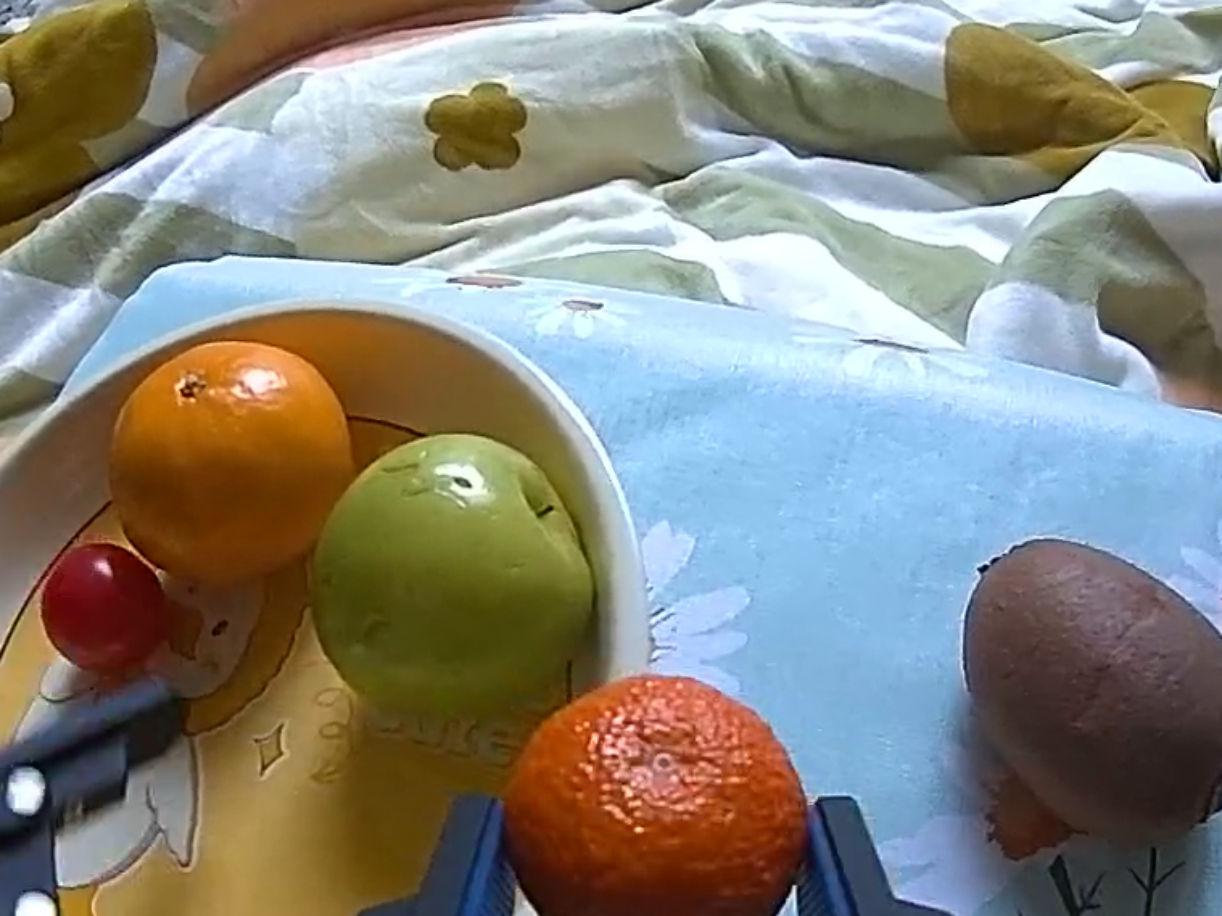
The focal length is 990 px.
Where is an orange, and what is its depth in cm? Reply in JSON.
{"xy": [648, 807], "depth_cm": 10.3}
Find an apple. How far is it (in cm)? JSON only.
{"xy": [451, 575], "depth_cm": 16.8}
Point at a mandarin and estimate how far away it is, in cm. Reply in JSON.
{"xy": [227, 451], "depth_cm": 19.4}
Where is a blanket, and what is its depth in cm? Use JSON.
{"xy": [826, 52], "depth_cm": 55.2}
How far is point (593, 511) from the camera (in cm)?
18.9
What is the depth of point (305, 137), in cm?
56.7
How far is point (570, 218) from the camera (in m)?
0.560
